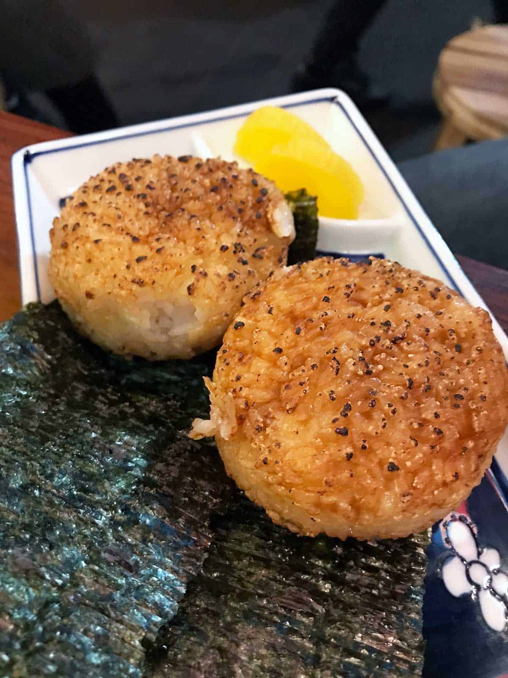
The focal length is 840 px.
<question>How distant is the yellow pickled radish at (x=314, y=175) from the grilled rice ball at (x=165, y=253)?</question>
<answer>Looks like 7.3 centimeters.</answer>
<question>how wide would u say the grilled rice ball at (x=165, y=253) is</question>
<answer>Something like 6.9 centimeters.</answer>
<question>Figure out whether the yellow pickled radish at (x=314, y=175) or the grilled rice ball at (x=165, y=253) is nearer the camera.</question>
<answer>Going with the grilled rice ball.</answer>
